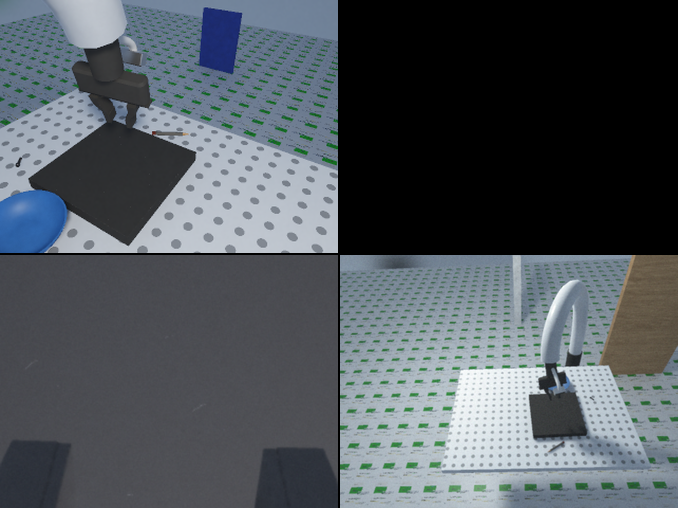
For this image, determine the depth of the box seen at (156, 345).
=> I'd say 21.0 cm.
For this image, determine the depth of the point at (299, 265).
=> I'd say 20.0 cm.
For this image, determine the depth of the point at (223, 270).
=> I'd say 20.2 cm.
For this image, determine the depth of the point at (231, 313).
=> I'd say 20.5 cm.
For this image, determine the depth of the point at (171, 460).
=> I'd say 21.9 cm.
For this image, determine the depth of the point at (299, 407).
=> I'd say 21.1 cm.
Estimate how far the point at (231, 313) lies from the box seen at (156, 345) in the physical scene.
=> Roughly 2.9 cm.
If you measured straight from the point at (223, 270) to the point at (299, 407) with a ruler, what would you get?
=> Just about 5.6 cm.
